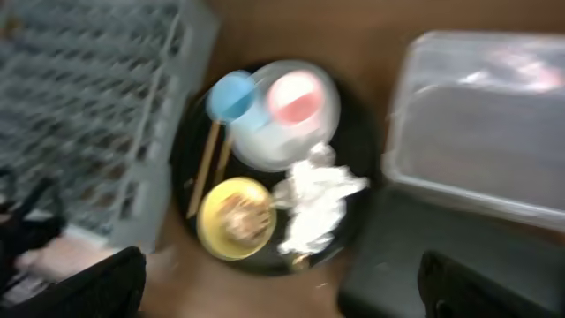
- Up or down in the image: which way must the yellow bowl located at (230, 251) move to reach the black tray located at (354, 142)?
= up
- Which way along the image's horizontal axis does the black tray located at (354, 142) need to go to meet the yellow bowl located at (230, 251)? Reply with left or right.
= left
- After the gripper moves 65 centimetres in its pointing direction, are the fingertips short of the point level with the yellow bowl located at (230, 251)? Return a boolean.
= false
